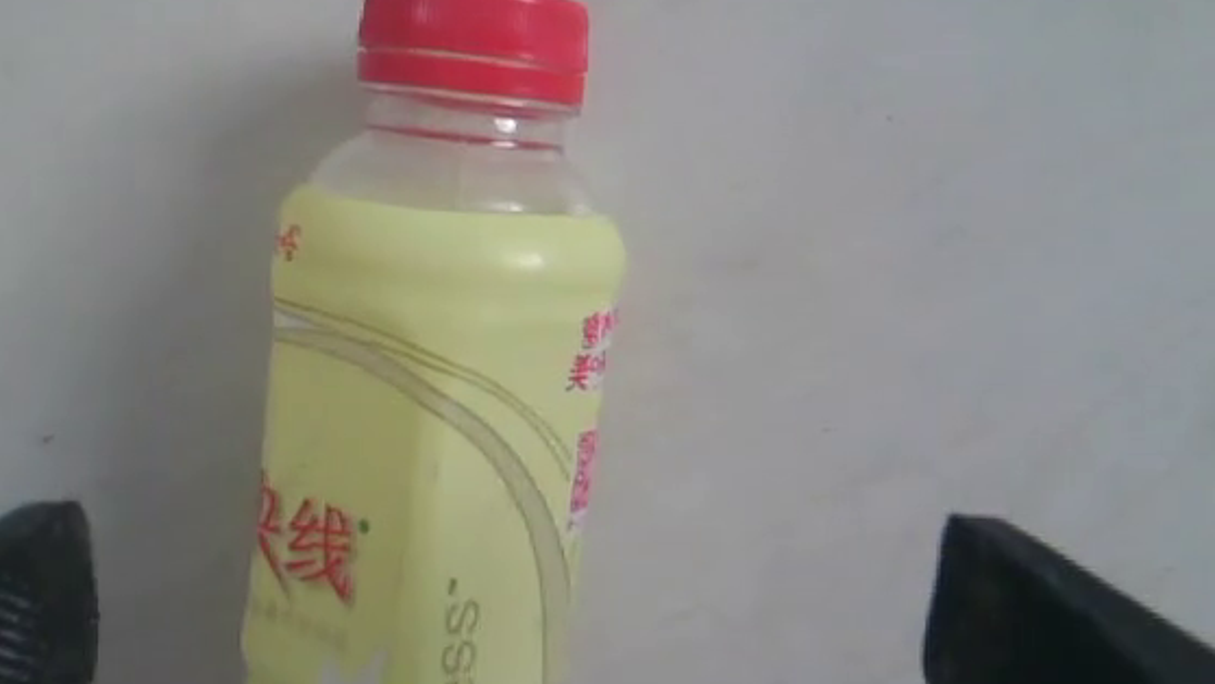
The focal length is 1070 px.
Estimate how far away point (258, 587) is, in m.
0.19
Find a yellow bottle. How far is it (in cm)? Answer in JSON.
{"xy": [447, 269], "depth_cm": 16.6}
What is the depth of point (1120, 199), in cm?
22.2
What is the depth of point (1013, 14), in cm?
21.8
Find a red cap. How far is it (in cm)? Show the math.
Location: (434, 33)
Edges: (360, 25), (587, 51)
Apparent size = √((587 - 360)² + (51 - 25)²) = 228 px
Real size ≈ 3.9 cm
Depth = focal length × real size / apparent size = 1070 × 3.9 / 228 = 18.3 cm
